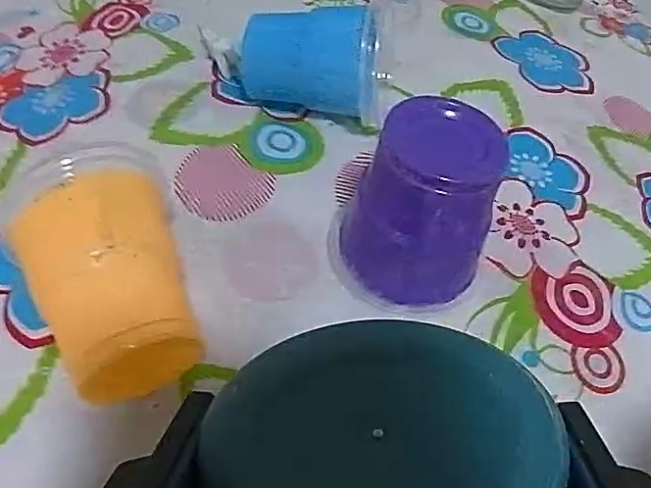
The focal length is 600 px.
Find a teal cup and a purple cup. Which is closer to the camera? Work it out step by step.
Teal cup: pixel (385, 468), depth ≈ 8.9 cm
Purple cup: pixel (419, 216), depth ≈ 24.0 cm
Depths: 8.9 < 24.0
Answer: teal cup
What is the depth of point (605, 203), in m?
0.355
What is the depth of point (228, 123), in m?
0.339
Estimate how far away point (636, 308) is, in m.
0.305
